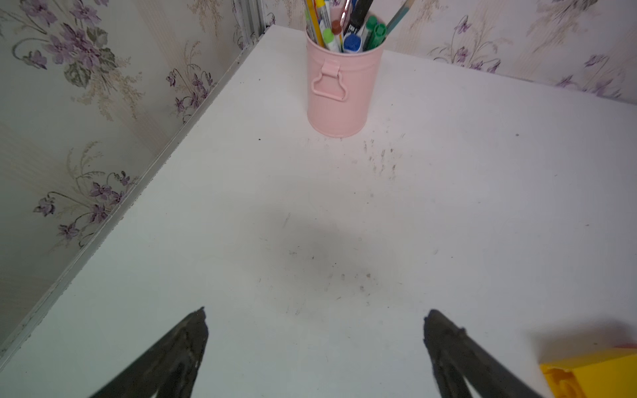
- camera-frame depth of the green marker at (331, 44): 22 cm.
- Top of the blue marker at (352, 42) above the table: 13 cm.
